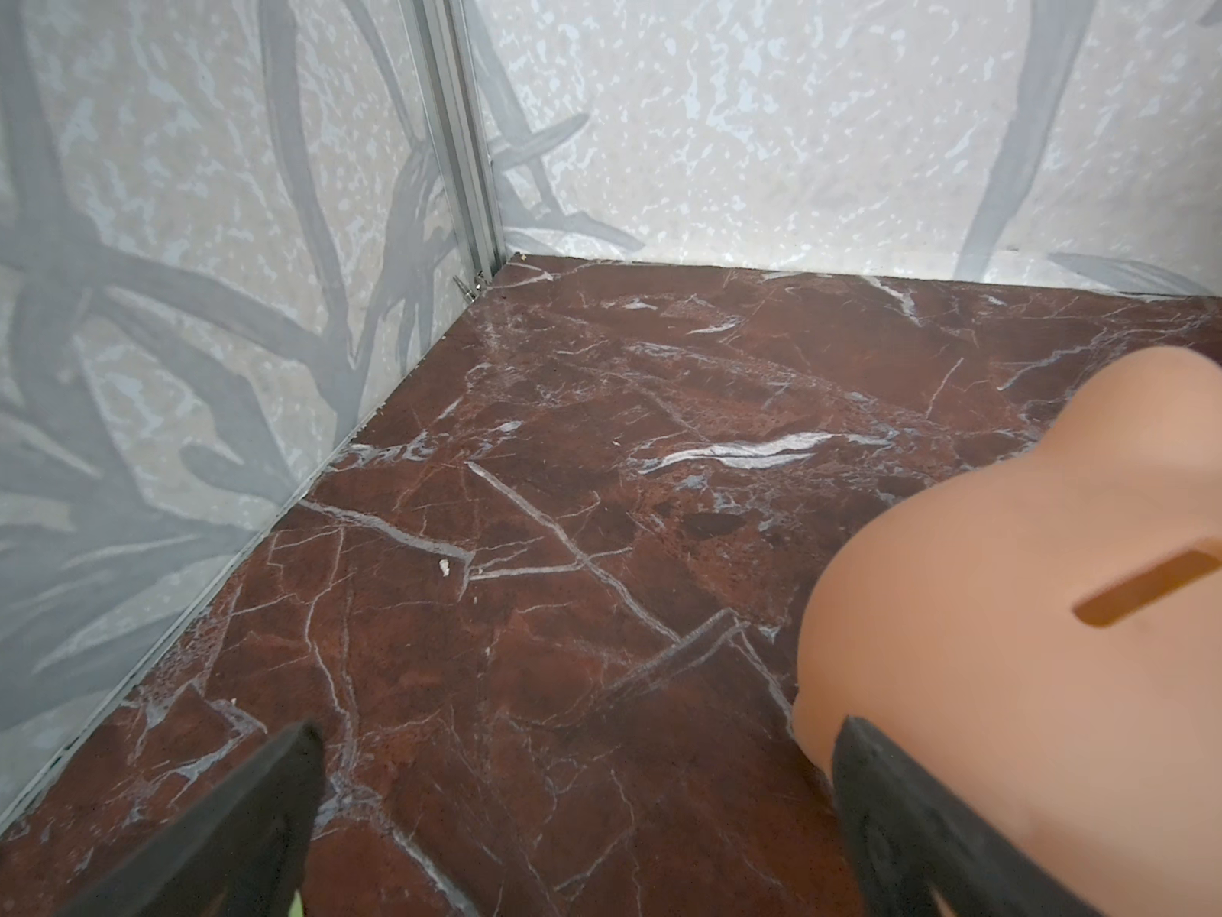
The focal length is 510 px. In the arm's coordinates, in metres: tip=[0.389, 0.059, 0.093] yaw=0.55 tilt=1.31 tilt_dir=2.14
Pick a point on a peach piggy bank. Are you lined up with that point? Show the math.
Peach piggy bank: at (1058, 622)
Going straight down, the gripper lands at: (598, 865)
Gap right in the image ≈ 0.089 m
Gap up in the image ≈ 0.013 m
Image right, in the arm's axes = (cos(yaw), sin(yaw)) = (cos(0.55), sin(0.55)) = (0.853, 0.523)
Image up, in the arm's axes = (-sin(yaw), cos(yaw)) = (-0.523, 0.853)
Move = gap right × image right + gap up × image up = 0.089 × (0.853, 0.523) + 0.013 × (-0.523, 0.853) = (0.069, 0.058) m
Target = tip + move = (0.389, 0.059) + (0.069, 0.058) = (0.458, 0.117) m
Distance to move = √(0.069² + 0.058²) = 0.090 m
Lined up (within 0.02 m)? 0.090 ≥ 0.02, so no
